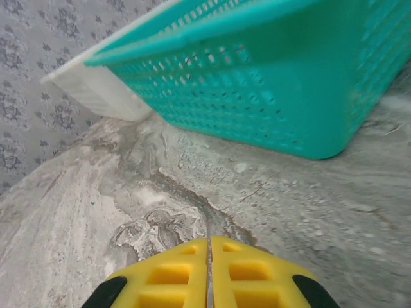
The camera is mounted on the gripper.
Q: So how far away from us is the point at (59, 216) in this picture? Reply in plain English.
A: In camera coordinates, the point at (59, 216) has a depth of 9.9 inches.
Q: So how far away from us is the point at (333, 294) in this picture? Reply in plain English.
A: In camera coordinates, the point at (333, 294) has a depth of 4.0 inches.
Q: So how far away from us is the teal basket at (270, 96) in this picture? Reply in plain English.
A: In camera coordinates, the teal basket at (270, 96) has a depth of 4.9 inches.
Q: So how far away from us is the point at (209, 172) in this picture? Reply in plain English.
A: In camera coordinates, the point at (209, 172) has a depth of 7.9 inches.
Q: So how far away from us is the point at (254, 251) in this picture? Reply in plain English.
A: In camera coordinates, the point at (254, 251) has a depth of 3.0 inches.
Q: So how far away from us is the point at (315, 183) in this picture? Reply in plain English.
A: In camera coordinates, the point at (315, 183) has a depth of 5.8 inches.
